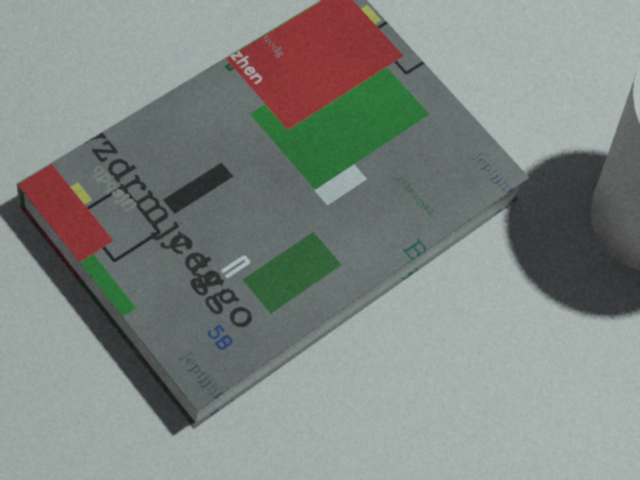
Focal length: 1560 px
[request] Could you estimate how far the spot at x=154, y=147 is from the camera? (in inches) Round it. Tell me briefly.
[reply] Roughly 29 in from the viewpoint.
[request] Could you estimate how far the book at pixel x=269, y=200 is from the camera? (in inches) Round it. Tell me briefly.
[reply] Roughly 29 in from the viewpoint.
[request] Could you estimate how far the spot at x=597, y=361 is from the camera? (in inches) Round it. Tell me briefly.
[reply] Roughly 29 in from the viewpoint.
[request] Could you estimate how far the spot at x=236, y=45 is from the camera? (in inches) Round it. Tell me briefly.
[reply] Roughly 31 in from the viewpoint.
